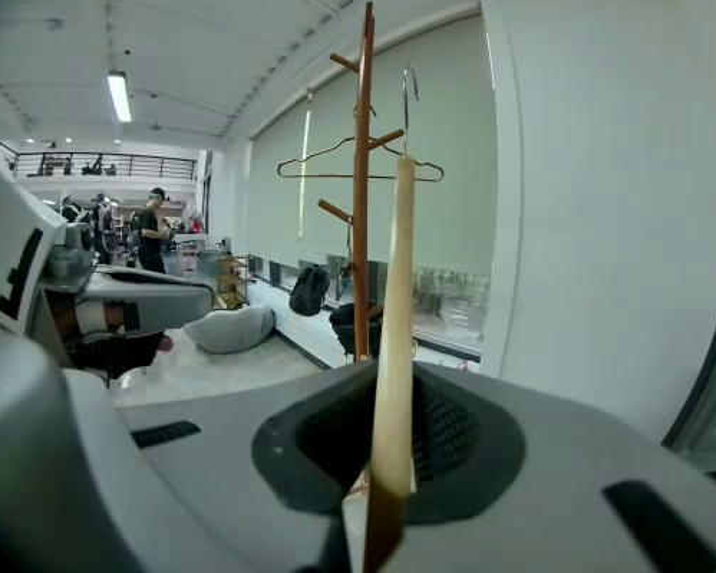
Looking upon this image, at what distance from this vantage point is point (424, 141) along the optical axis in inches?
39.92

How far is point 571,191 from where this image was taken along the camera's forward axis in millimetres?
474

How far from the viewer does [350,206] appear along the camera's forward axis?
1.50 meters

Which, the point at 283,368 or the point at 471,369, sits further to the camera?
the point at 283,368

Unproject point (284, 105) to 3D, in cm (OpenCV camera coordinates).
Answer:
(-93.8, -205.3, 198.1)

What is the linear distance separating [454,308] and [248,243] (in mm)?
3126

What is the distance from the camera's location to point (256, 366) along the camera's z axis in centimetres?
180.2

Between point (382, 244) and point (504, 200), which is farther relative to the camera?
point (382, 244)

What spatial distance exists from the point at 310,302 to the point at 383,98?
5.559 ft

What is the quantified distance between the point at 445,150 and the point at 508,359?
1.07 metres

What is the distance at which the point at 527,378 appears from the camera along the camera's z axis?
0.70 metres

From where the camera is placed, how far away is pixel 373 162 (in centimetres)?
128.6

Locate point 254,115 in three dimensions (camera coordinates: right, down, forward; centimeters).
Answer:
(-155.6, -231.9, 239.1)

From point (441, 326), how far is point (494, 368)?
0.66 metres

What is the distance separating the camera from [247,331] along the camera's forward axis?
1.99 m

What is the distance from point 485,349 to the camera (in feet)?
2.68

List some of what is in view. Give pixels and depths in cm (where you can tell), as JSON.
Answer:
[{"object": "wooden hanger", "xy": [396, 312]}, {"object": "stand", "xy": [362, 183], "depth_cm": 43.3}]

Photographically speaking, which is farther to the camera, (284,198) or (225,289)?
(225,289)
